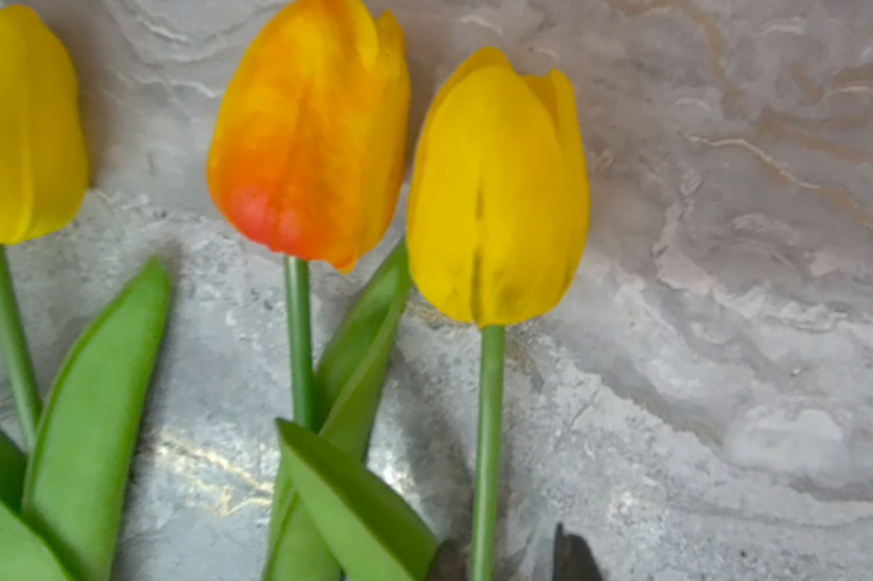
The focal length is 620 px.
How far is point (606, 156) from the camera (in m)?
0.126
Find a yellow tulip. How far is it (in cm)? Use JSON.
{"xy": [309, 129], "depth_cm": 10.1}
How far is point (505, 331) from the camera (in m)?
0.126
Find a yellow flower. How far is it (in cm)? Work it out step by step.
Position in the image: (500, 179)
Edges: (481, 325), (518, 75)
Apparent size = √((518 - 481)² + (325 - 75)²) = 253 px
Real size ≈ 4.0 cm
Depth = focal length · real size / apparent size = 620 · 4.0 / 253 = 9.8 cm
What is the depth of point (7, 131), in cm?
11.6
